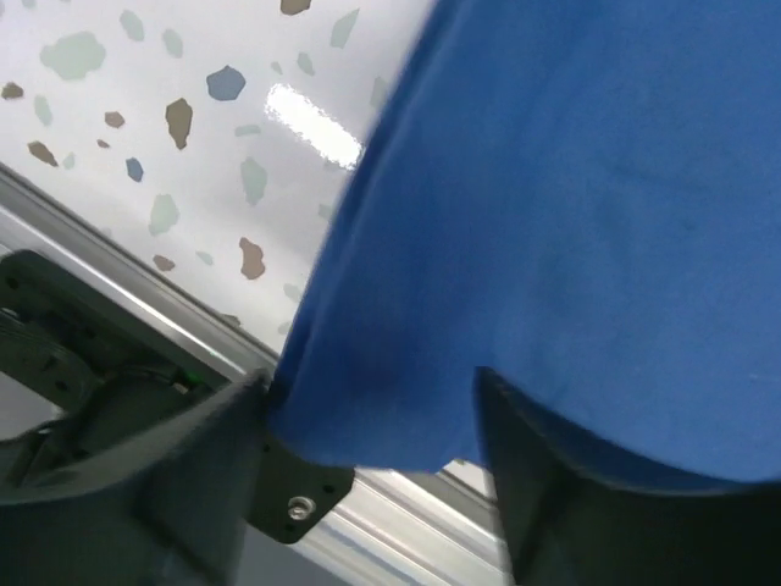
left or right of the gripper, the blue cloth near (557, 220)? Right
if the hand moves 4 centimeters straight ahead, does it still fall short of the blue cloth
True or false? True
